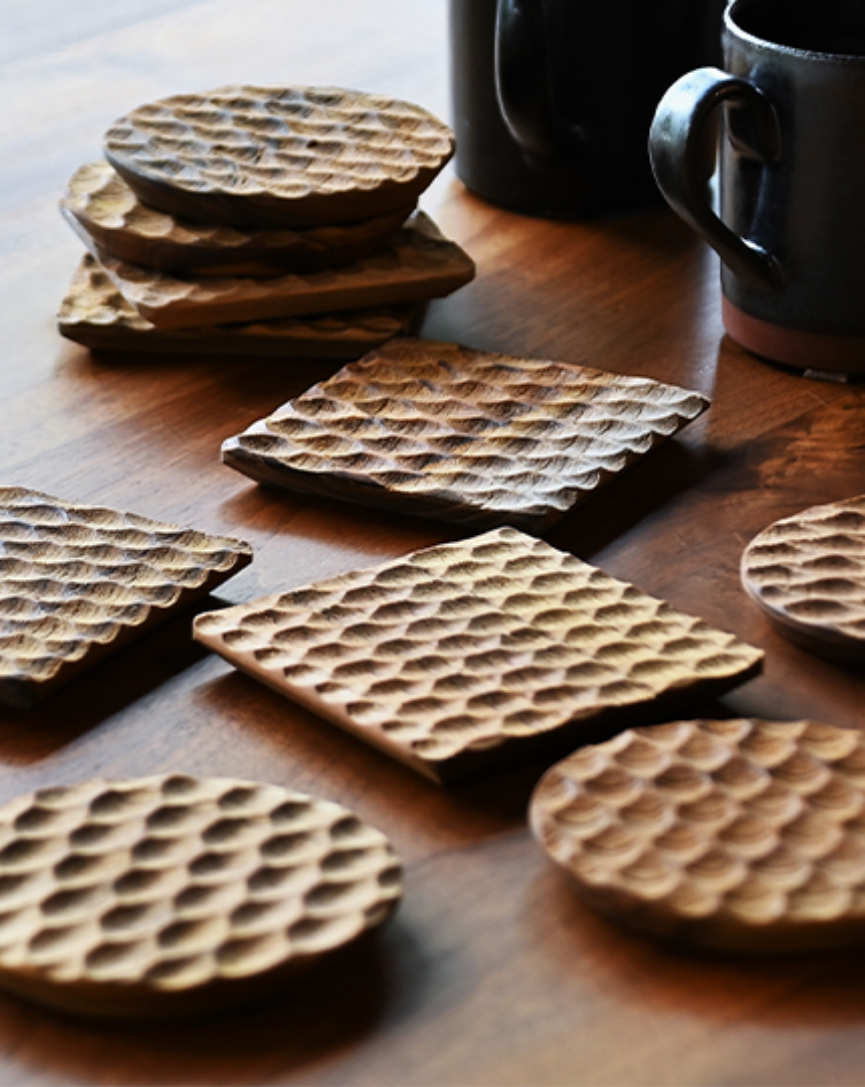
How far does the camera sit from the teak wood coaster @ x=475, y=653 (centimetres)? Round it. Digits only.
52
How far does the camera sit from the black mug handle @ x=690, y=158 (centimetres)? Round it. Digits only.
62
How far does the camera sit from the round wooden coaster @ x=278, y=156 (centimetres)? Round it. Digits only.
68
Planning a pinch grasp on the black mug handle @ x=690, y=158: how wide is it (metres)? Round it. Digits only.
0.04
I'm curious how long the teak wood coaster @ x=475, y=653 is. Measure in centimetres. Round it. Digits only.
13
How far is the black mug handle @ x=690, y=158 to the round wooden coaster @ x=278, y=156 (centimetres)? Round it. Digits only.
13
